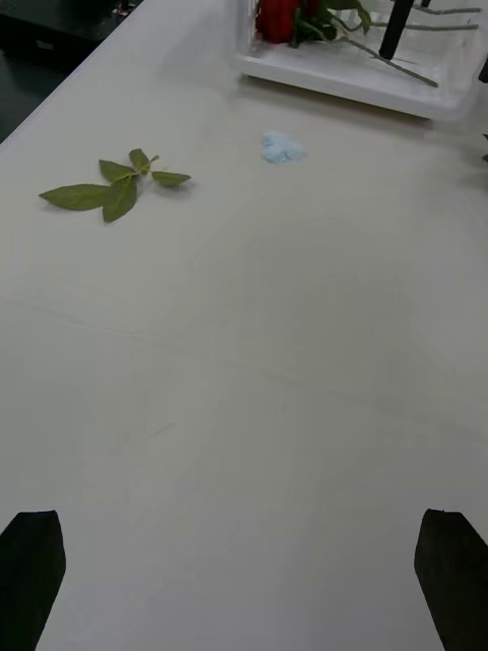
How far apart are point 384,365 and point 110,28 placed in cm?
209.8

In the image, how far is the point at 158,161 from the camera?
0.492 metres

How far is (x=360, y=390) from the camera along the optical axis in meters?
0.358

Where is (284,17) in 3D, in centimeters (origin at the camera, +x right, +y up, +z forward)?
(6.7, 48.5, 62.0)

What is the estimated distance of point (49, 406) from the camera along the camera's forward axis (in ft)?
1.067

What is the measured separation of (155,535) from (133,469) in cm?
5.0

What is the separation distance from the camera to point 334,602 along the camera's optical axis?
0.898 feet

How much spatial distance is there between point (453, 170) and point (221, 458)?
495 mm

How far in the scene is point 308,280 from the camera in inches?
16.41

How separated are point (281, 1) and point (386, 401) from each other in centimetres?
62.1

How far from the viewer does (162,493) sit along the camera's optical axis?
299 millimetres

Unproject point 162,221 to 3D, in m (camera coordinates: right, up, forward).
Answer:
(-0.088, 0.116, 0.441)

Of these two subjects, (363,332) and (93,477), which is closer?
(93,477)

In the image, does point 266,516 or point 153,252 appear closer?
point 266,516

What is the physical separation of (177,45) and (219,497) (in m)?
0.687

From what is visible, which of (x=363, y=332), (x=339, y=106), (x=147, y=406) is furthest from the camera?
(x=339, y=106)

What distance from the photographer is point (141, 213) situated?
444 mm

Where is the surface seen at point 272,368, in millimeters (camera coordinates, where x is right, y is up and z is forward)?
(28, -39, 361)

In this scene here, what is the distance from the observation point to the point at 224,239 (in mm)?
435

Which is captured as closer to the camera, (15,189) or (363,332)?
(363,332)

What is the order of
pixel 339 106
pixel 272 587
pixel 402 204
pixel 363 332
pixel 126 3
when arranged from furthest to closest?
pixel 126 3, pixel 339 106, pixel 402 204, pixel 363 332, pixel 272 587

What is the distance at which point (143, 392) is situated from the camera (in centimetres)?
33.8

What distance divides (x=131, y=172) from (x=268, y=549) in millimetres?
420
